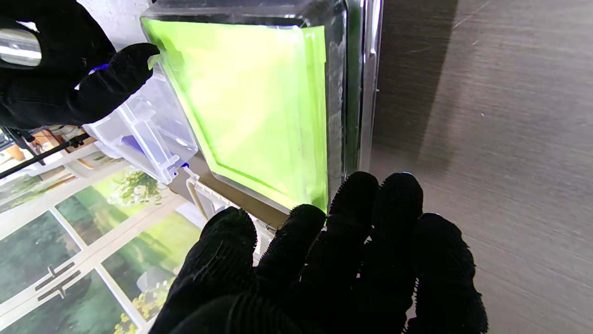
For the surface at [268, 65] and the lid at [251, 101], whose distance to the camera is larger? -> the lid at [251, 101]
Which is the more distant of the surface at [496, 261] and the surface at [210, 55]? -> the surface at [496, 261]
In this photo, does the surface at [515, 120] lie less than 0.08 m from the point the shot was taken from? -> no
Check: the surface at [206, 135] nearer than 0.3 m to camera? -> yes
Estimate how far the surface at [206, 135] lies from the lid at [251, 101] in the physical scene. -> approximately 0.067 m
